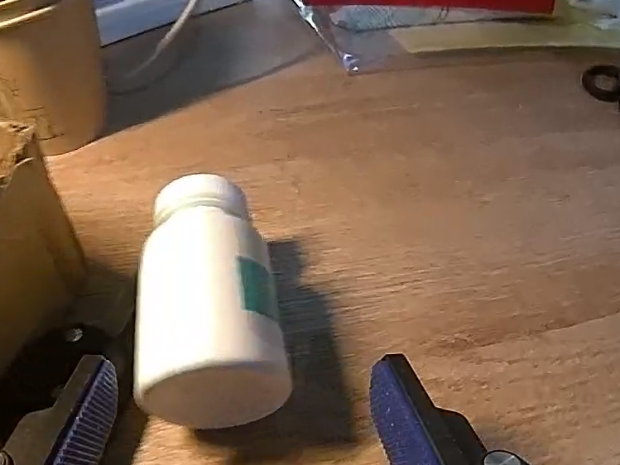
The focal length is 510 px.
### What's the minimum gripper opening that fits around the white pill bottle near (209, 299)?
~1.6 inches

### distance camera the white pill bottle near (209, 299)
~5.2 inches

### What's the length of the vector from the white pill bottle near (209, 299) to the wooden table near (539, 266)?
~5.1 inches

